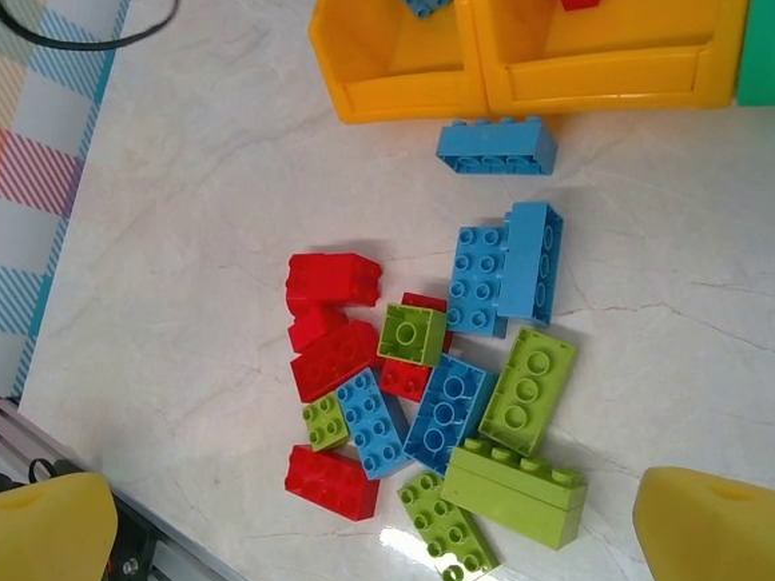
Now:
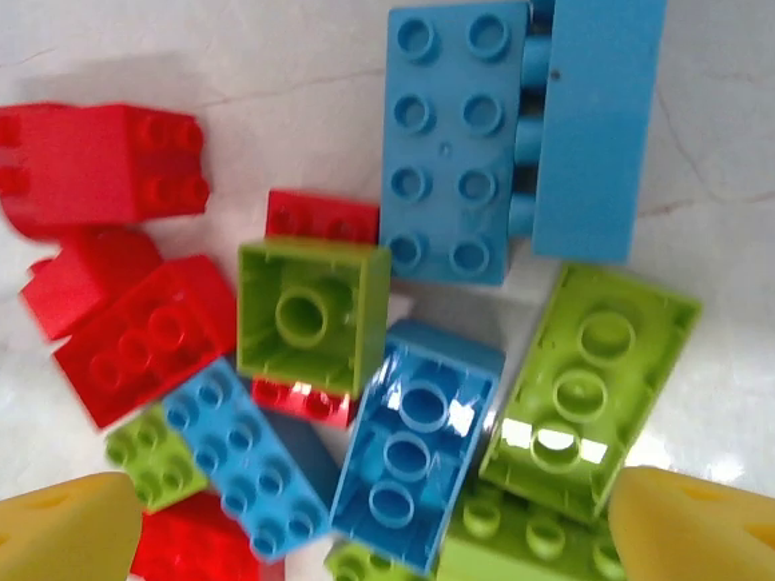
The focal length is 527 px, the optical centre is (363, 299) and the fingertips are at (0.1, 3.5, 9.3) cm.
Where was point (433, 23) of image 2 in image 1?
[473, 232]
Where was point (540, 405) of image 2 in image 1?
[509, 396]
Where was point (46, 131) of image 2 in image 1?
[320, 262]
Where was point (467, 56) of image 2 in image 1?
[483, 244]
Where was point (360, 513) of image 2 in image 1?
[418, 443]
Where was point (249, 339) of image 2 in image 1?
[383, 342]
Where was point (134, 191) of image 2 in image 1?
[349, 287]
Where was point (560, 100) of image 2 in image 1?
[509, 258]
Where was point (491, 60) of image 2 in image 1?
[491, 246]
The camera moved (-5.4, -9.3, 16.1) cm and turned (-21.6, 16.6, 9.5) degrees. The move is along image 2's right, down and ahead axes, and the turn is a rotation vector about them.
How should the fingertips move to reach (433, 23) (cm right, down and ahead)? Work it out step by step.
Match in image 1: (473, 232)
Lens distortion: small
With the camera's turn undone = (473, 232) rotated by (21.6, -16.6, -9.5) degrees = (290, 4)
Shift in x = 290 - 433 = -143 px
Pixels from centre = 290 - 363 = -73 px
Depth = (focal length * move right - pixels from centre * move ahead) / shift = (527 * (-5.4) - (-73) * 16.1) / (-143) = (-2845.8 - (-1175.3)) / (-143) = -1670.5 / (-143) = 11.7 cm
Right of the camera = (x - centre x) * depth / focal length = (433 - 363) * 11.7 / 527 = 1.6 cm
Down from the camera = (y - centre y) * depth / focal length = (23 - 299) * 11.7 / 527 = -6.1 cm
From the fingertips = (right, down, depth) - fingertips = (1.6, -6.1, 11.7) - (0.1, 3.5, 9.3) = (1.5, -9.6, 2.4) cm
If I closed now, would that point be between the fingertips? no
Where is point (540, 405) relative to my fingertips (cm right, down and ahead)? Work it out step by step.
Match in image 1: (509, 396)
Lens distortion: small
With the camera's turn undone = (509, 396) rotated by (21.6, -16.6, -9.5) degrees = (349, 182)
Shift in y = 182 - 405 = -223 px
Pixels from centre = 182 - 299 = -117 px
Depth = (focal length * move down - pixels from centre * move ahead) / shift = (527 * (-9.3) - (-117) * 16.1) / (-223) = (-4901.1 - (-1883.7)) / (-223) = -3017.4 / (-223) = 13.5 cm
Right of the camera = (x - centre x) * depth / focal length = (540 - 363) * 13.5 / 527 = 4.5 cm
Down from the camera = (y - centre y) * depth / focal length = (405 - 299) * 13.5 / 527 = 2.7 cm
From the fingertips = (right, down, depth) - fingertips = (4.5, 2.7, 13.5) - (0.1, 3.5, 9.3) = (4.4, -0.8, 4.2) cm
If I closed now, would that point be between the fingertips? no
